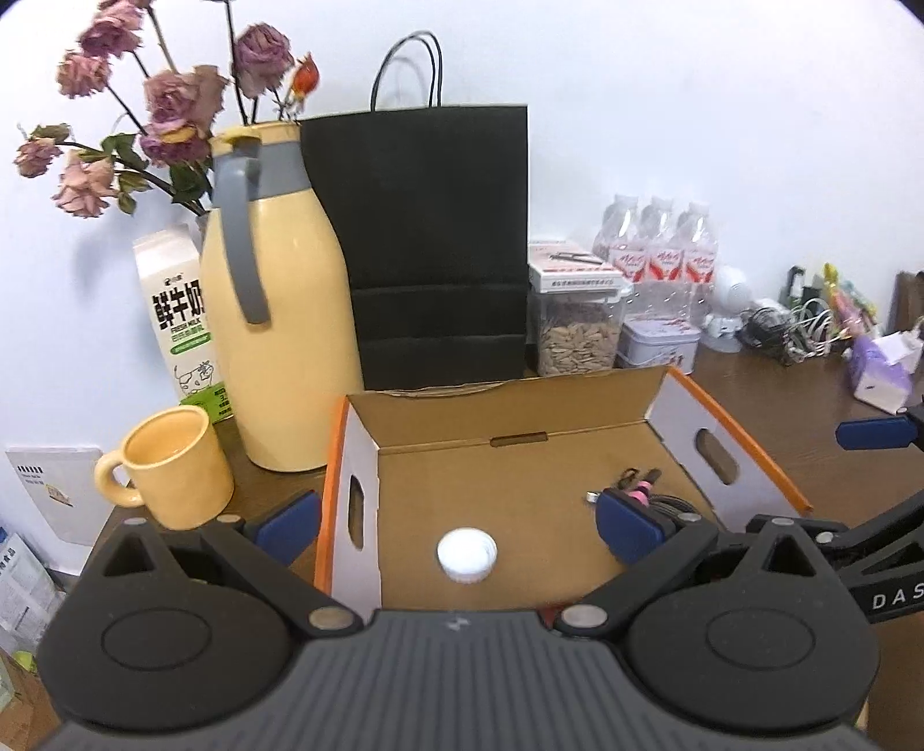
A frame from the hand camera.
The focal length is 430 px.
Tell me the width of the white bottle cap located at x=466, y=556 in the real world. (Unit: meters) 0.042 meters
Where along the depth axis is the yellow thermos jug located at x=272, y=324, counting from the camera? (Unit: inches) 12.4 inches
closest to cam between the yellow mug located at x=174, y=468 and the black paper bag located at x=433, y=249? the yellow mug
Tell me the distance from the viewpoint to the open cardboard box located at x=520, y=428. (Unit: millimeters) 419 millimeters
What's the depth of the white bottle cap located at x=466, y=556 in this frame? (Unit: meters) 0.284 meters
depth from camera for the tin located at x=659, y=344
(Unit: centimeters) 50.4 centimeters
